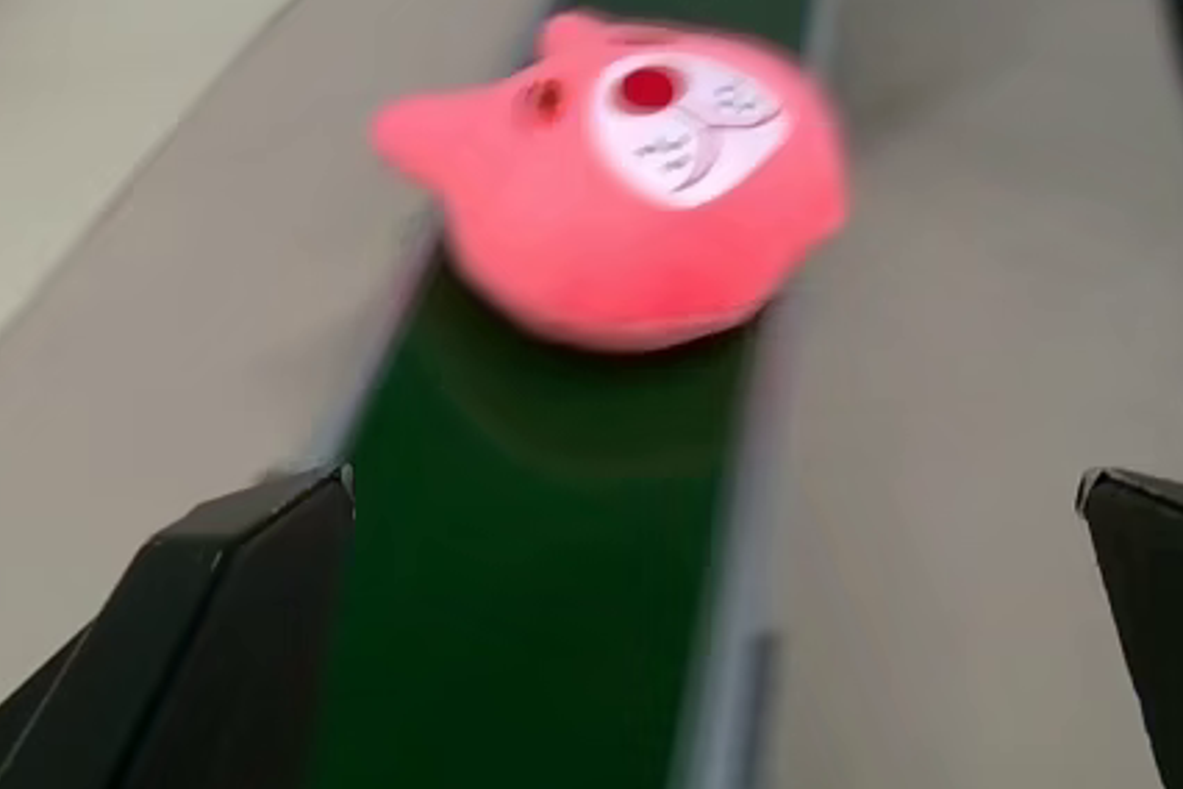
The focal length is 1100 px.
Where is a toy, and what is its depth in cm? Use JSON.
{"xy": [637, 184], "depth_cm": 20.8}
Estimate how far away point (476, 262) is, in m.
0.21
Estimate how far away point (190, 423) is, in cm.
27.5
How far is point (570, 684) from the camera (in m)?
0.18
